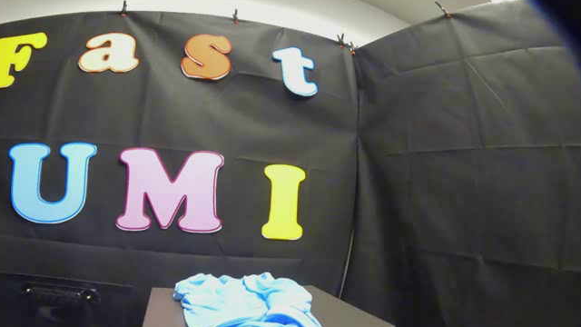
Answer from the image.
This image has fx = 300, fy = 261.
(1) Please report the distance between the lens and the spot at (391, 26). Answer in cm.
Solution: 162
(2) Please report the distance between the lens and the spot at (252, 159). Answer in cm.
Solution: 108
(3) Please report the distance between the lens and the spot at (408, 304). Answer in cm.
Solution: 92
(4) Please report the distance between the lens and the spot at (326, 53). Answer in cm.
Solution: 135
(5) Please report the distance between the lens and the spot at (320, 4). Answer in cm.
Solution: 146
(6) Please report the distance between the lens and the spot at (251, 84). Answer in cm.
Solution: 114
